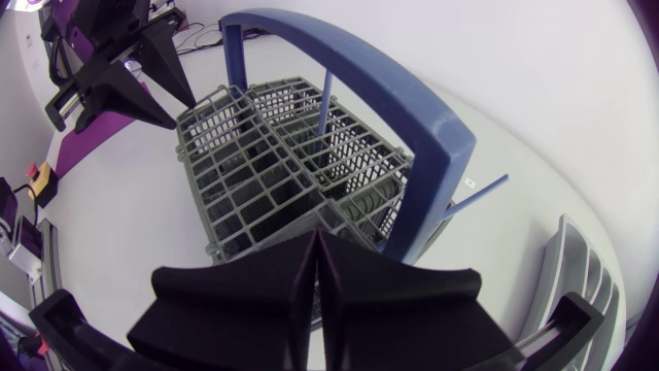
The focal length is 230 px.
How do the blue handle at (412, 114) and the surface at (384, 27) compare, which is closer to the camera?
the blue handle at (412, 114)
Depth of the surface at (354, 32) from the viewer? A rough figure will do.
0.61 meters
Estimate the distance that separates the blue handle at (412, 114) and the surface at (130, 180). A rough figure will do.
0.41 meters
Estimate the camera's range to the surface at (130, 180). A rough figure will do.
0.29 meters
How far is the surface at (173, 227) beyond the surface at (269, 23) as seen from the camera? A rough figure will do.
0.16 meters
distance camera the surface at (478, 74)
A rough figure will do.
0.43 meters
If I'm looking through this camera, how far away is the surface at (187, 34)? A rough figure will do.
0.90 meters
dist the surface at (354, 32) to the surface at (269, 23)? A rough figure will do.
0.65 meters
